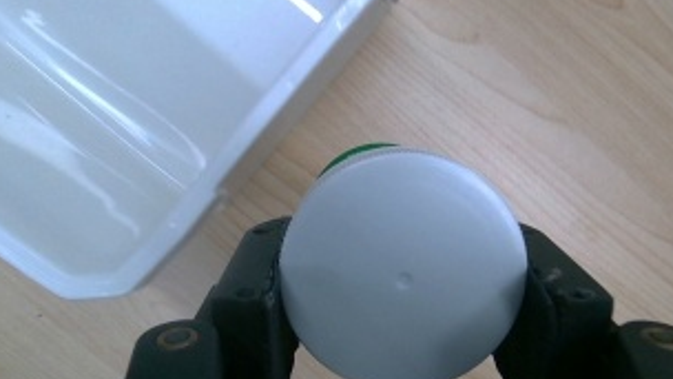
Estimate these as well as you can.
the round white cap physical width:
42 millimetres.
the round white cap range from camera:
82 millimetres.
